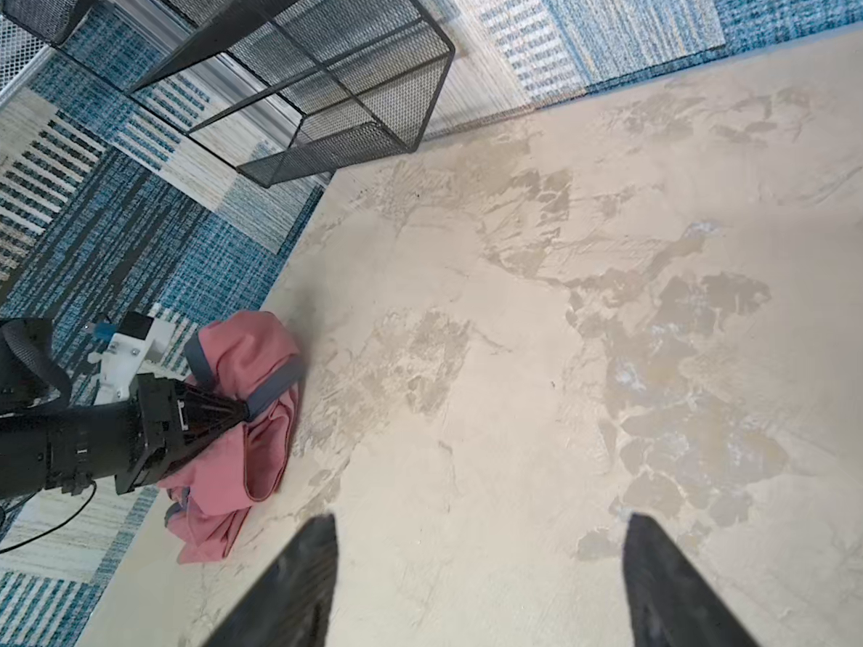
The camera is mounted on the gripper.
The horizontal offset in the image from the tool tip to the cloth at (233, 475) is 22 centimeters left.
Projected onto the approach axis, the distance from the fingertips to the cloth comes to 26 centimeters.
